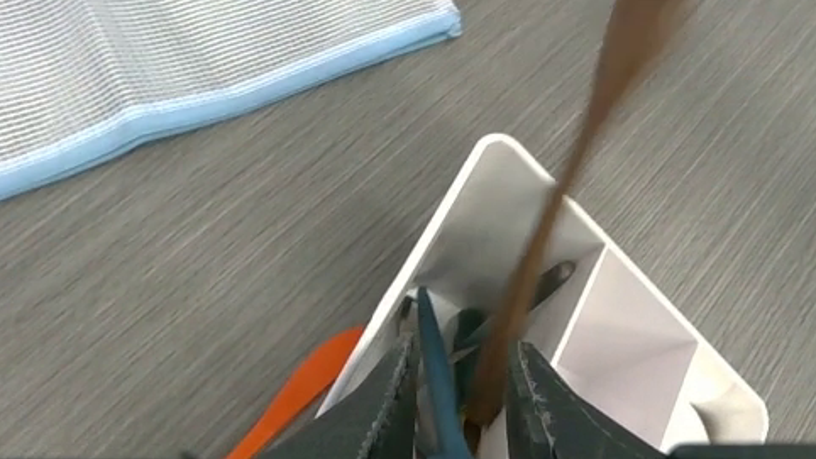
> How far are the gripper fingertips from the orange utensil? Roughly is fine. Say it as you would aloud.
Fourteen centimetres.
